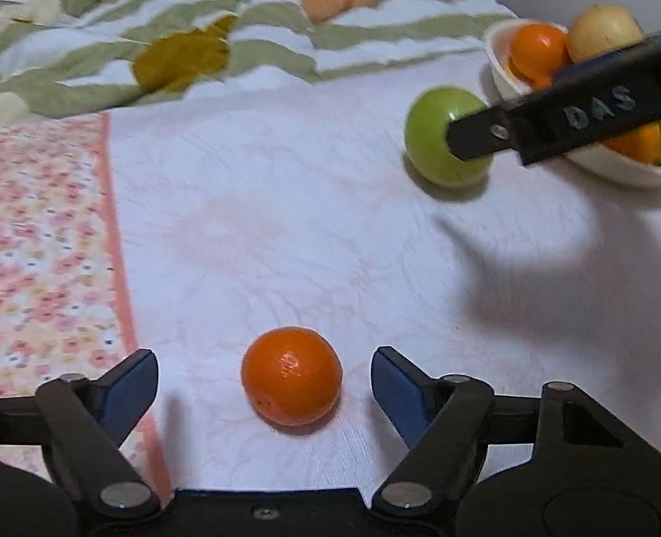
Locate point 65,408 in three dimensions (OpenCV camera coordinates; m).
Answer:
(-0.053, 0.029, 0.083)

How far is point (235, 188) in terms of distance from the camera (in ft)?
0.820

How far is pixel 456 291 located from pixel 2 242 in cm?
23.6

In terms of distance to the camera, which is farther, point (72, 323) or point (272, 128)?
point (272, 128)

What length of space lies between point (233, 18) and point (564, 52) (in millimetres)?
586

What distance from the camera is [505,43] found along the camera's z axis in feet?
1.109

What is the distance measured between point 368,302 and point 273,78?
1.414ft

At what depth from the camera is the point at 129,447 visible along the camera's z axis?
0.165m

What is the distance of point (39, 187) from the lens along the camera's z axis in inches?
9.29

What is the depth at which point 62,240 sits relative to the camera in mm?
218

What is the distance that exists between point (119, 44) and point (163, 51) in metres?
0.089

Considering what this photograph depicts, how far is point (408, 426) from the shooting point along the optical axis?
12.0 centimetres

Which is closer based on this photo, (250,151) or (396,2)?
(250,151)

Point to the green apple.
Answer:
(435, 142)

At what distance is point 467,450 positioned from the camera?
7.9 centimetres

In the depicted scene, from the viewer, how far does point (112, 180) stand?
9.66 inches

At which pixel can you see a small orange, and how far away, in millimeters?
(291, 376), 160 millimeters

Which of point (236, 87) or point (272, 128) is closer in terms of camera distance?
point (272, 128)

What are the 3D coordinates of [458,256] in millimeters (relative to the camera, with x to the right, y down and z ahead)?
(65, -6, 237)
